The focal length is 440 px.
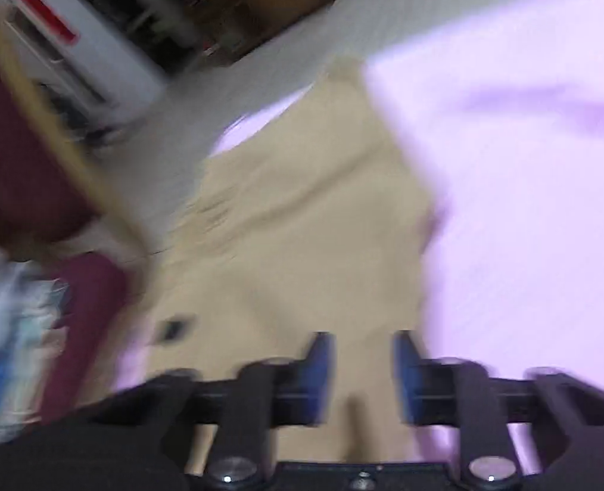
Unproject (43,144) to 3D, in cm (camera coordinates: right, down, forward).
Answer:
(-32.2, -11.9, 46.6)

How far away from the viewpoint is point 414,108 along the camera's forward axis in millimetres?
369

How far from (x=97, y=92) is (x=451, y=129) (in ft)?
13.261

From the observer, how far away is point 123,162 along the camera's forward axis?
2898mm

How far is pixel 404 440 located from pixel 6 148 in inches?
23.93

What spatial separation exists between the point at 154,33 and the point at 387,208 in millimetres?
4563

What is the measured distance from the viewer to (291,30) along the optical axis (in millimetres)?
2177

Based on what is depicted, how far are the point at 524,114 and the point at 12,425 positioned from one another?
61.1 cm

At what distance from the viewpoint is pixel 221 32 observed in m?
2.342

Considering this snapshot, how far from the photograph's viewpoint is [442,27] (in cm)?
122.4

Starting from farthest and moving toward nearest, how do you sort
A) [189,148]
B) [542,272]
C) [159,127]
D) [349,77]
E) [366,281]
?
1. [159,127]
2. [189,148]
3. [349,77]
4. [366,281]
5. [542,272]

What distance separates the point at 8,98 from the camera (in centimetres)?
43.1

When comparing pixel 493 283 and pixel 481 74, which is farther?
pixel 481 74

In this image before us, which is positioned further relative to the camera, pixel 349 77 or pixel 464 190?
pixel 349 77

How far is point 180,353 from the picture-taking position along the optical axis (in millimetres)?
372

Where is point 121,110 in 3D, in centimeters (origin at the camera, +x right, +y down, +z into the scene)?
(-167.9, -120.1, 366.9)

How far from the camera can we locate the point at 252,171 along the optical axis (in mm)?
469

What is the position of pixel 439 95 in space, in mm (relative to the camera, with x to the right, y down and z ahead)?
(118, -132, 356)

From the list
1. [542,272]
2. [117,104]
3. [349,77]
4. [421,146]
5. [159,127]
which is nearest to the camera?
[542,272]

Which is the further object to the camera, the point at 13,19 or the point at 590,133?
the point at 13,19

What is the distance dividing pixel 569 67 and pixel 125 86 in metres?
3.816

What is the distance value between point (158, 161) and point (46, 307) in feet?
6.157

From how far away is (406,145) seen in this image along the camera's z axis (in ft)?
1.139
